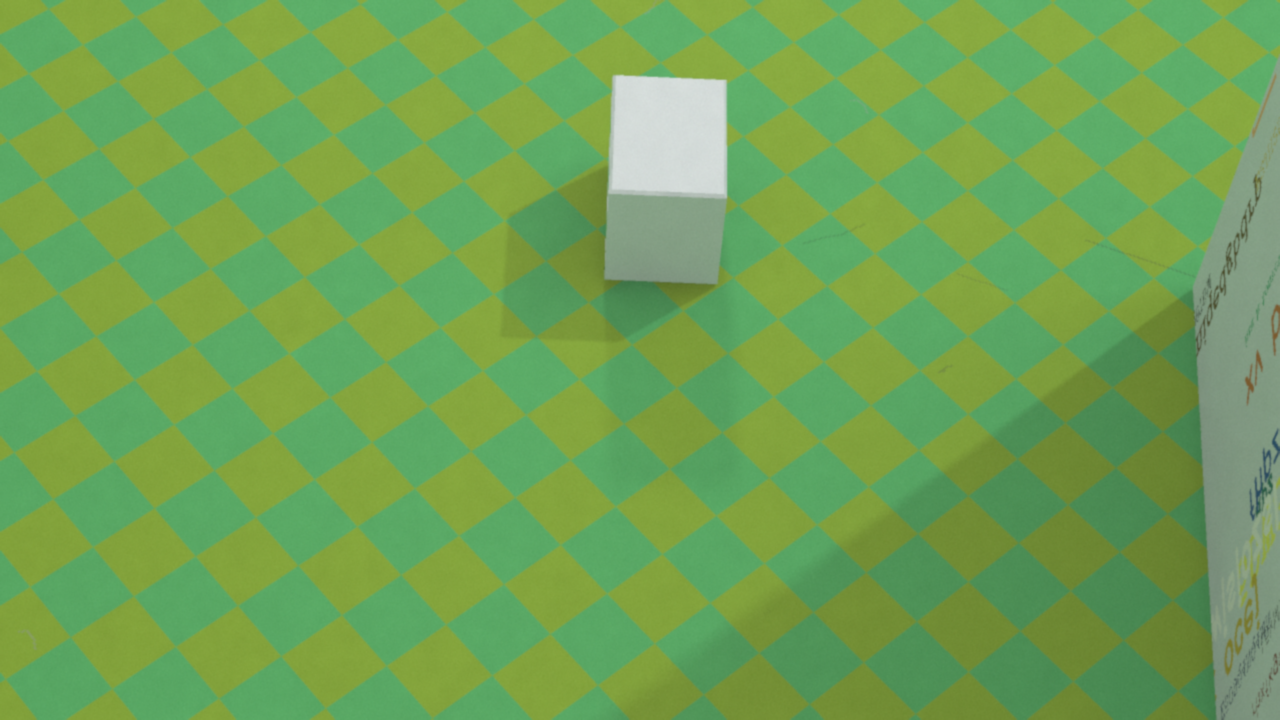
Camera-to-spot at (700,111) range? I need it in cm. Digits only. -> 68.8
Can you tell how far the block at pixel (666,179) is from the camera? I need it in cm. Digits only. -> 67.3
Tell me how far it is between the spot at (1246,537) and the block at pixel (666,179). I need it in cm. Digits only. -> 18.5
